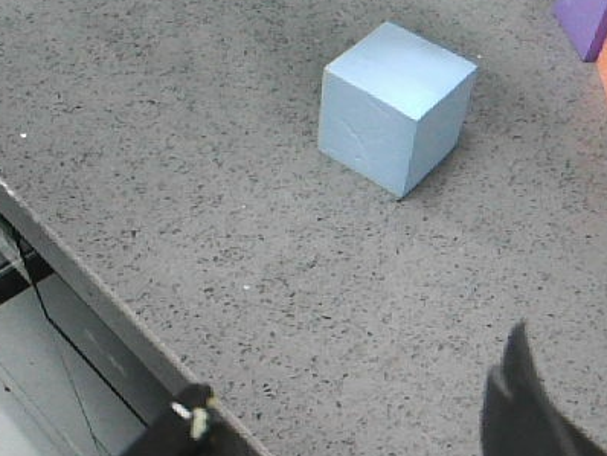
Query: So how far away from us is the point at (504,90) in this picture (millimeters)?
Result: 478
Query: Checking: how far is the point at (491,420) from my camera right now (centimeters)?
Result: 9.5
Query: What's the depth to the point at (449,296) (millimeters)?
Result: 372
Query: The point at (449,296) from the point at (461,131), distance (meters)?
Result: 0.125
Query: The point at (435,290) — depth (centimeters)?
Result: 37.3
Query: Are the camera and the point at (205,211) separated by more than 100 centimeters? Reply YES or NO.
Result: NO
